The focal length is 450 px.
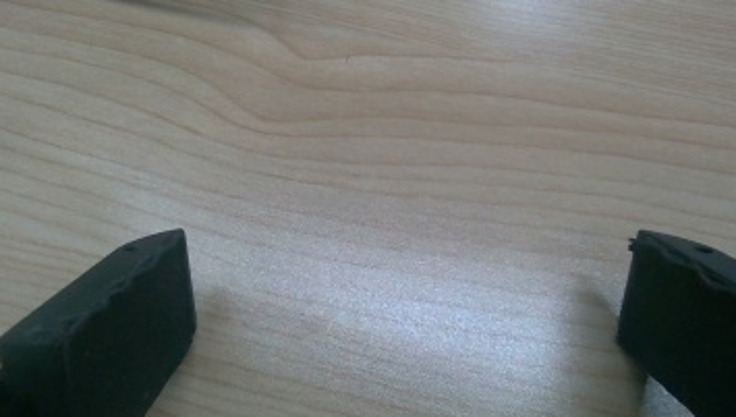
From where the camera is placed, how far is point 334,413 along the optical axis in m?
0.09

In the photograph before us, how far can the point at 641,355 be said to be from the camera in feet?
0.29

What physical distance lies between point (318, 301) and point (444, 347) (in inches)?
1.16

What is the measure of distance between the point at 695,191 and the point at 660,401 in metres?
0.06

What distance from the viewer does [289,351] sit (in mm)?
96

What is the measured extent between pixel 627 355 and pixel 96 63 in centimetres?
16.1

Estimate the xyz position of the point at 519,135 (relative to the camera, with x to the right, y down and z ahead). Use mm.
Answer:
(41, -20, 123)

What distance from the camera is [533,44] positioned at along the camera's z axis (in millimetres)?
139

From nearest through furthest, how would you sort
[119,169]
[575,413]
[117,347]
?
[117,347]
[575,413]
[119,169]

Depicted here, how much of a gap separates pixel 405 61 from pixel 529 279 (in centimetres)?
7.3

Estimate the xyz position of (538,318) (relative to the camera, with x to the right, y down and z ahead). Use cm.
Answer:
(3.8, 2.5, 10.0)

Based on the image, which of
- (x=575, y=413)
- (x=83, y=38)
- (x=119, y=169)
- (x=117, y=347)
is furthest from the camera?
(x=83, y=38)

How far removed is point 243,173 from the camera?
117mm

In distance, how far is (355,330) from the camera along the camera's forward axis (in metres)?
0.10

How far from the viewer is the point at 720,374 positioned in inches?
2.61

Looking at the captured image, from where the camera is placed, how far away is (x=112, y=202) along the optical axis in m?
0.11

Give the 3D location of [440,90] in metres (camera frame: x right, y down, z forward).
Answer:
(0.021, -0.034, 0.131)

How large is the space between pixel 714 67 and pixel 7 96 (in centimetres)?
20.7

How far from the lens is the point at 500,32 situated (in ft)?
0.47

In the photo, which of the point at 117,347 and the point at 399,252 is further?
the point at 399,252

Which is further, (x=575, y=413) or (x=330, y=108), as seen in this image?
(x=330, y=108)

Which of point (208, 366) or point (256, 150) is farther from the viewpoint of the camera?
point (256, 150)

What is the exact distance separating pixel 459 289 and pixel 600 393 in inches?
1.40
